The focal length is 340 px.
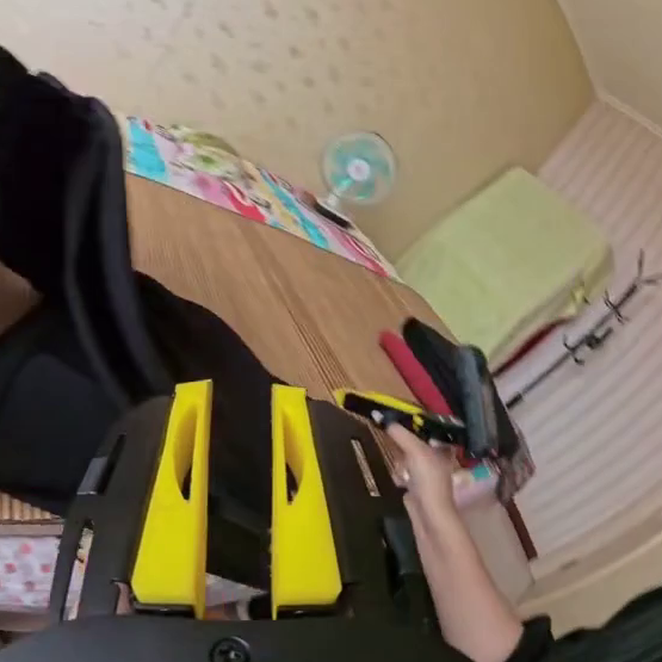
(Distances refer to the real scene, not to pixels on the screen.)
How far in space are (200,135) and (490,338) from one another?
1.74m

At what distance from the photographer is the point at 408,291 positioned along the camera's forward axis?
4.447ft

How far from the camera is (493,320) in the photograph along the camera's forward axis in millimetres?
1902

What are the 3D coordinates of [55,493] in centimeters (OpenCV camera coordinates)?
(-19.6, 11.3, 16.9)

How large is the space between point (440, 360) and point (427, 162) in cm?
154.5

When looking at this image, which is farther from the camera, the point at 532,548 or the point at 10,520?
the point at 532,548

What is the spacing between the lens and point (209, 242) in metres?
0.65

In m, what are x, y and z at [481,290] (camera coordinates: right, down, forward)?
(0.897, -0.260, 1.972)

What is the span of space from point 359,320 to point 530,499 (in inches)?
81.72

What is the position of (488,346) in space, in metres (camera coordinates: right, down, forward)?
(0.906, 0.059, 1.883)

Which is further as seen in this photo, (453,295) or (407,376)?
(453,295)

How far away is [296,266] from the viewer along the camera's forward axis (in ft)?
2.75

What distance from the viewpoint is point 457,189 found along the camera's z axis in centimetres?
207.6

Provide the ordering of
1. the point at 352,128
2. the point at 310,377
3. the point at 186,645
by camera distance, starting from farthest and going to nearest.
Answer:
the point at 352,128
the point at 310,377
the point at 186,645

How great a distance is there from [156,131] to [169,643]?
143.7 centimetres

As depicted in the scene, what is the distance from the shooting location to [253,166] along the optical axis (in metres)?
1.41

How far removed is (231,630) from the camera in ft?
0.13

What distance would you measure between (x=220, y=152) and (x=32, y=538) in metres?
1.26

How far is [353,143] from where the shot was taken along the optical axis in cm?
135.3

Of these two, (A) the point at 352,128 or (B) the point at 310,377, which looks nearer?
(B) the point at 310,377

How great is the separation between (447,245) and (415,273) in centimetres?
28.2

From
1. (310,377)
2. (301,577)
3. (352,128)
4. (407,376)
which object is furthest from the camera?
(352,128)

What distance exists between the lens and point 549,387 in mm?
2052
